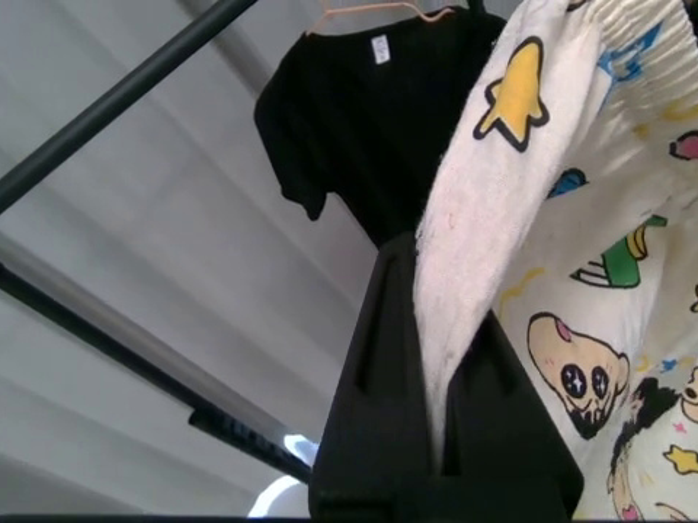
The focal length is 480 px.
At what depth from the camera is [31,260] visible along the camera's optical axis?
0.828 metres

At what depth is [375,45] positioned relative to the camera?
611 millimetres

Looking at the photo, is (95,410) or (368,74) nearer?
(368,74)

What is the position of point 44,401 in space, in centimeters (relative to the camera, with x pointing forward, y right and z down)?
(92.7, -57.9, 26.9)

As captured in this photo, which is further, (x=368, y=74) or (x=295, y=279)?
(x=295, y=279)

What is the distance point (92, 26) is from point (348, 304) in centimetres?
77.3

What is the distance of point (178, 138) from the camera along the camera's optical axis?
85.8 centimetres

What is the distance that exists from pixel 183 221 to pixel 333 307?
43.9cm

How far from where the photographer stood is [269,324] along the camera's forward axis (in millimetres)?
1109

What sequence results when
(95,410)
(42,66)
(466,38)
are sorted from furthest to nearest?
(95,410), (42,66), (466,38)

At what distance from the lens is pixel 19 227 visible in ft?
2.628

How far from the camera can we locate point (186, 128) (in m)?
0.860

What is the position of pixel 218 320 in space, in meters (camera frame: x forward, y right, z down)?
(1.036, -0.278, 0.128)

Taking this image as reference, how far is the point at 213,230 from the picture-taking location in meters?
0.954

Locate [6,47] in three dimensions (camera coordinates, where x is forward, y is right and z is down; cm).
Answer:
(71.9, -50.2, -31.6)

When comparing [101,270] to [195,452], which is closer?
[101,270]

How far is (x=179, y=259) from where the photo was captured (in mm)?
940

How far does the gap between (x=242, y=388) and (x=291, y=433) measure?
0.235 m

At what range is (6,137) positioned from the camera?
754mm

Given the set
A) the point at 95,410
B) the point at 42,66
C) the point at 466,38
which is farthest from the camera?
the point at 95,410

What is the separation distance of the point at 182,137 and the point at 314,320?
20.83 inches

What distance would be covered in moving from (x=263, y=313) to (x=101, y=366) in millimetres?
338

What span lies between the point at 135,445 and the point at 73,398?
7.35 inches
